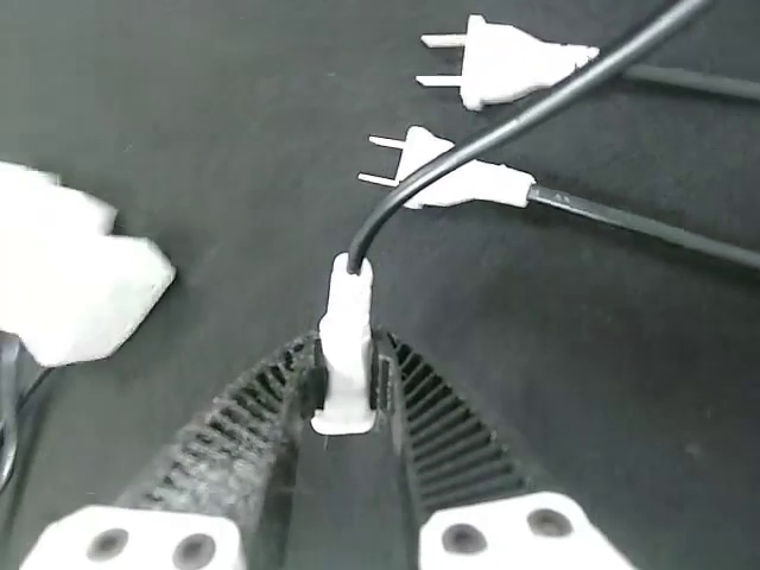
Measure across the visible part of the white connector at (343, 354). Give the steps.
Real size ≈ 4.4 cm
Edges: (343, 253), (343, 434)
Apparent size = 434 − 253 = 181 px
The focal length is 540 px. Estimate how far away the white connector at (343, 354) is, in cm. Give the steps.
Distance = focal length × real size / apparent size = 540 × 4.4 / 181 = 13.1 cm
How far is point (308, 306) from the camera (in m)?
0.19
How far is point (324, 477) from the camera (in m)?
0.18
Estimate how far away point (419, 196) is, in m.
0.17
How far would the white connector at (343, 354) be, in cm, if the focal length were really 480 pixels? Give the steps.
Distance = focal length × real size / apparent size = 480 × 4.4 / 181 = 11.7 cm
